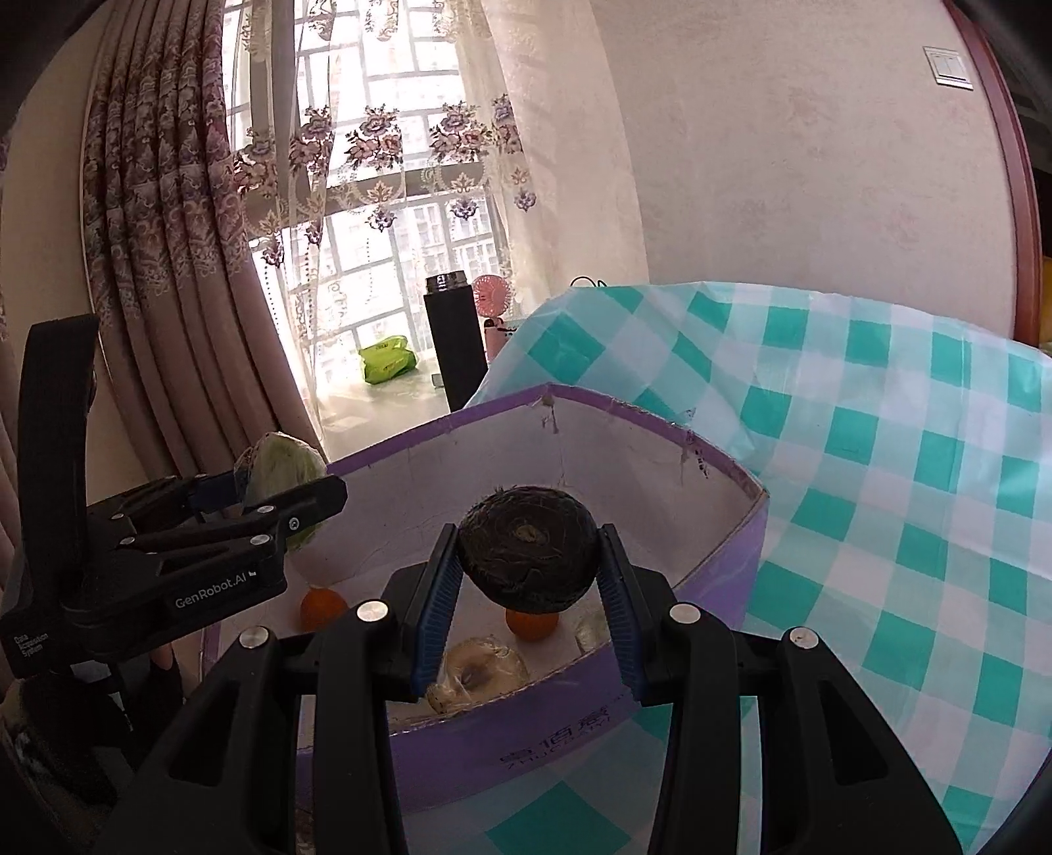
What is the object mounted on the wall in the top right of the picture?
It is a white light switch.
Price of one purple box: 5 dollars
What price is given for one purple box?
5 dollars
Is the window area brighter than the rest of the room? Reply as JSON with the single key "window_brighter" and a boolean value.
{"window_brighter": true}
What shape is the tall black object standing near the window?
A tall cylinder
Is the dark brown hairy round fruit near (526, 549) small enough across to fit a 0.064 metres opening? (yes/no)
Yes.
